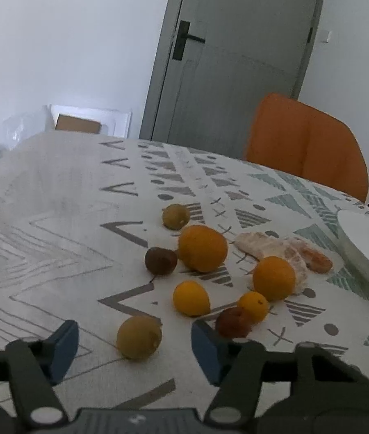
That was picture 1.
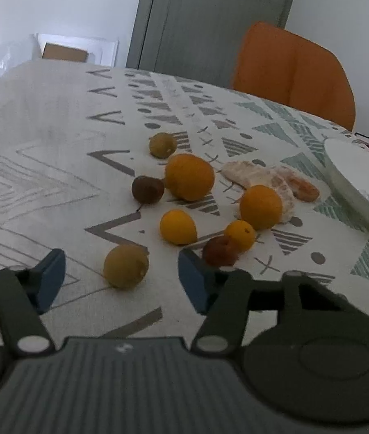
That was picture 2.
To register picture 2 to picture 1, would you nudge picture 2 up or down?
down
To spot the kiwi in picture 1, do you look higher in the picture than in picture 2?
no
